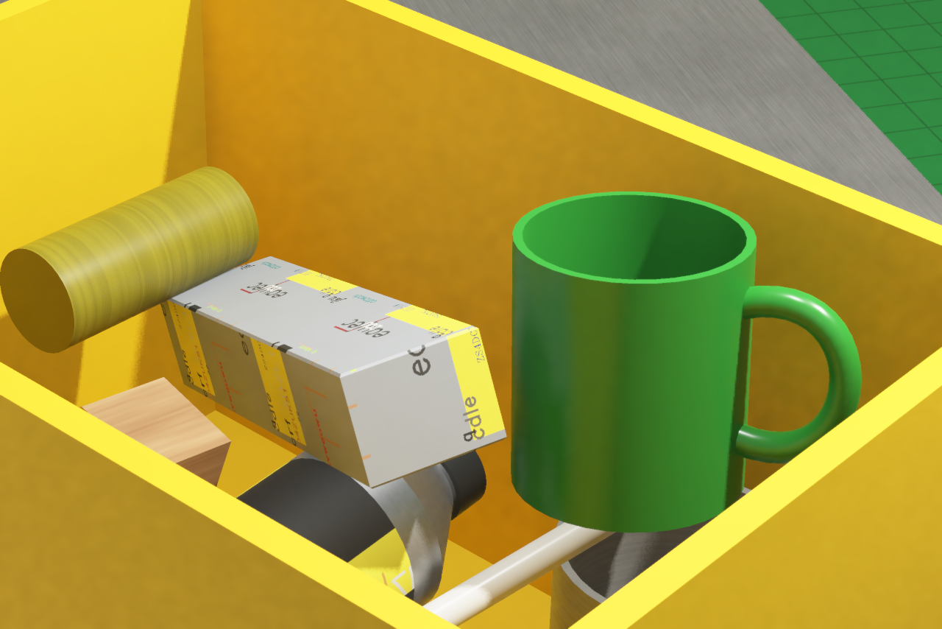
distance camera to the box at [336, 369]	73 centimetres.
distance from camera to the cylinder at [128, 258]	86 centimetres.
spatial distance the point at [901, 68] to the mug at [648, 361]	209 centimetres.
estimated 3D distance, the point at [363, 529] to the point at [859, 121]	61 centimetres.
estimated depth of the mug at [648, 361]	74 centimetres.
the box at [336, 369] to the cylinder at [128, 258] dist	16 centimetres.
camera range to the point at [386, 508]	77 centimetres.
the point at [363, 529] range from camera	77 centimetres.
